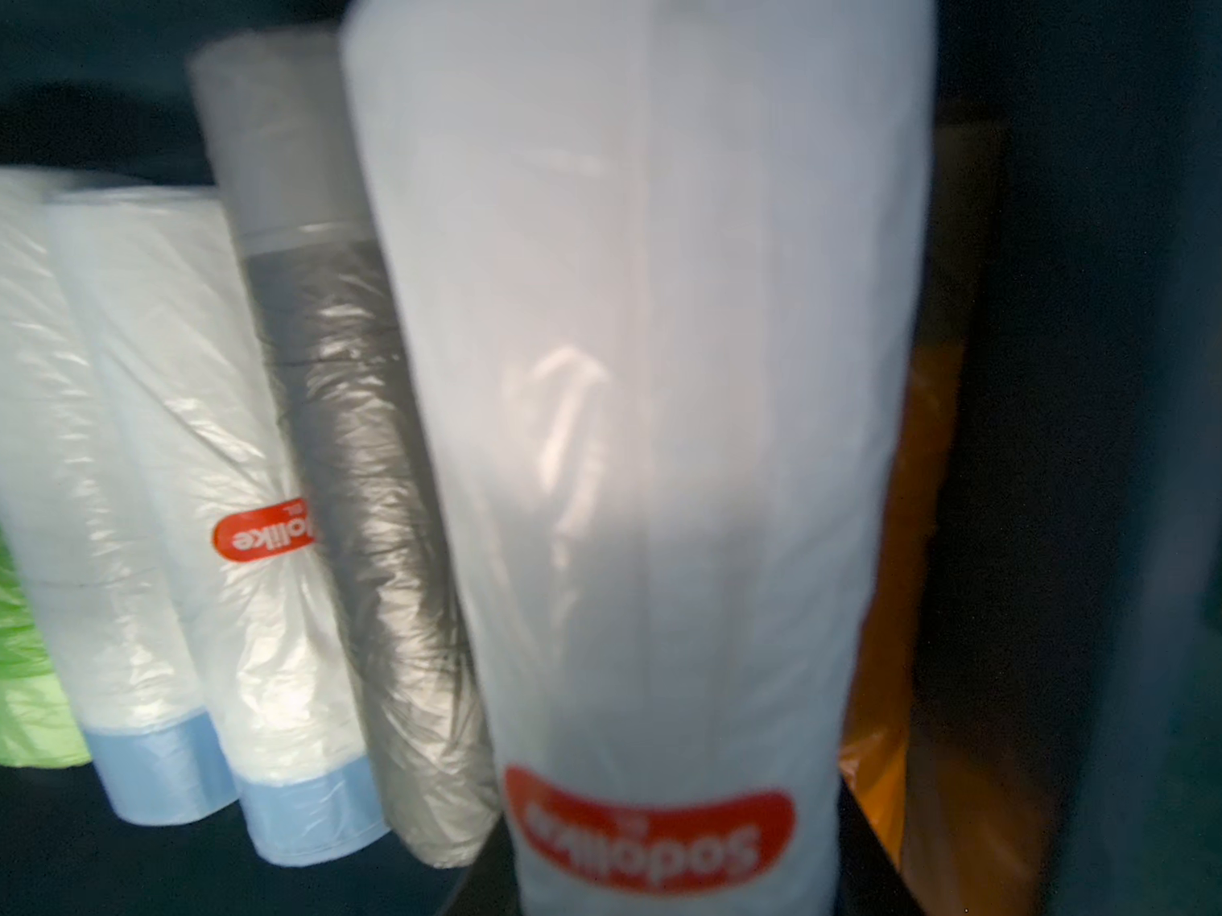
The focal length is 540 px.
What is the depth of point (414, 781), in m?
0.112
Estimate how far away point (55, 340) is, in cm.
11.3
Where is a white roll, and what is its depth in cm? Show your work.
Pixel: (146, 259)
Edges: (123, 188), (327, 858)
Span in the image = √((327 − 123)² + (858 − 188)²) = 700 px
True span ≈ 14.3 cm
Depth = focal length × true span ÷ span in the image = 540 × 14.3 ÷ 700 = 11.0 cm
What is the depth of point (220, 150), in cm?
9.4
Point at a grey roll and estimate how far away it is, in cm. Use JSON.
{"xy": [269, 95], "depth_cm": 8.8}
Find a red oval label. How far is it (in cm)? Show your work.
Pixel: (596, 853)
Edges: (516, 823), (783, 849)
Span in the image = √((783 − 516)² + (849 − 823)²) = 268 px
True span ≈ 3.1 cm
Depth = focal length × true span ÷ span in the image = 540 × 3.1 ÷ 268 = 6.2 cm
